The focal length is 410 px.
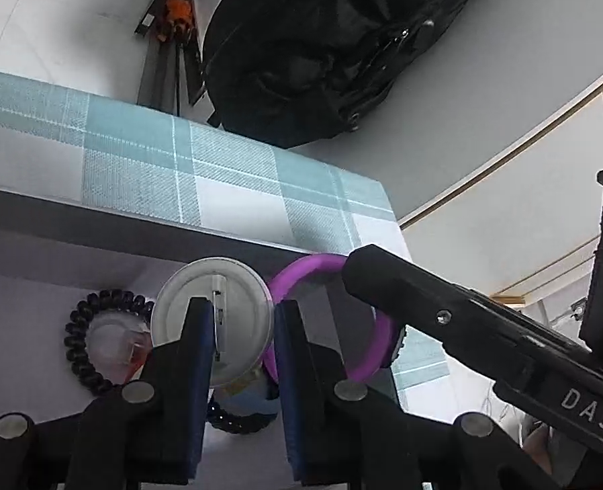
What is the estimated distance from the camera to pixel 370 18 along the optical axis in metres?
0.377

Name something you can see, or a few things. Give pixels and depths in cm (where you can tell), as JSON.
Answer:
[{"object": "black coiled hair tie", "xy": [101, 339]}, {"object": "black backpack", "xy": [350, 3], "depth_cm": 36.9}, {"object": "round white badge", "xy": [212, 316], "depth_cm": 11.0}, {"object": "purple ring bracelet", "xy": [309, 275]}]

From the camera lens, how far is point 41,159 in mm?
172

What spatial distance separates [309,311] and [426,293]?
3.49 inches

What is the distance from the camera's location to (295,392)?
81mm

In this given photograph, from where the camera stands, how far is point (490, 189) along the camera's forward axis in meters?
0.474

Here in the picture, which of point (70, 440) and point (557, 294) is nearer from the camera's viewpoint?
point (70, 440)

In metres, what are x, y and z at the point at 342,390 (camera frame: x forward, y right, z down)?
(0.082, 0.009, 0.030)

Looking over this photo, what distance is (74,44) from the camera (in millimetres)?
756

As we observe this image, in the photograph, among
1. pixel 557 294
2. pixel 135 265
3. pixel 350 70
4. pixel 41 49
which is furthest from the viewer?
pixel 557 294

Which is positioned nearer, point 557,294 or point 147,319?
point 147,319

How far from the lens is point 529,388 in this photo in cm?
10.1

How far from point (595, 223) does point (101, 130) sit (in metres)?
1.018

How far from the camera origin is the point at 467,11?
0.418 metres

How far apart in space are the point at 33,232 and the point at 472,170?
0.416m

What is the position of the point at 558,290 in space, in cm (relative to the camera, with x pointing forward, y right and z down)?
(158.7, 115.6, 22.1)

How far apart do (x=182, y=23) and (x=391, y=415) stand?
1107mm

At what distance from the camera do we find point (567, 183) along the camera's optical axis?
1.733ft
